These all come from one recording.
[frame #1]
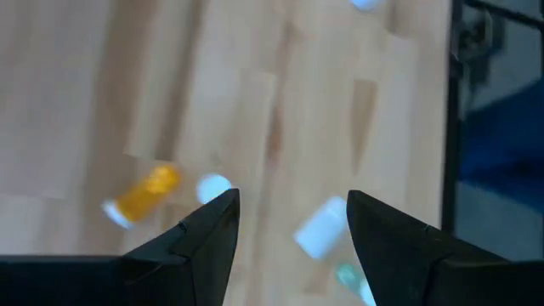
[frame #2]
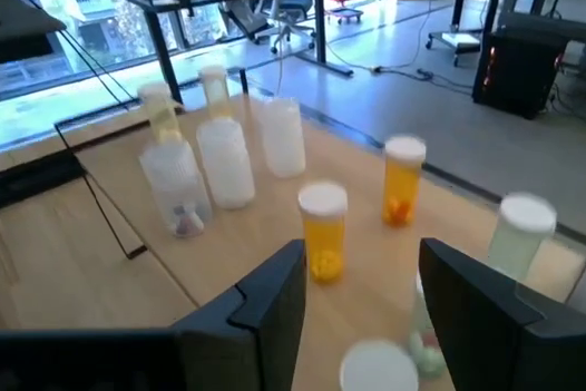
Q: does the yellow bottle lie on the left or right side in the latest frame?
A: right
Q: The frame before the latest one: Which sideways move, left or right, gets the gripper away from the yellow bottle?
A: right
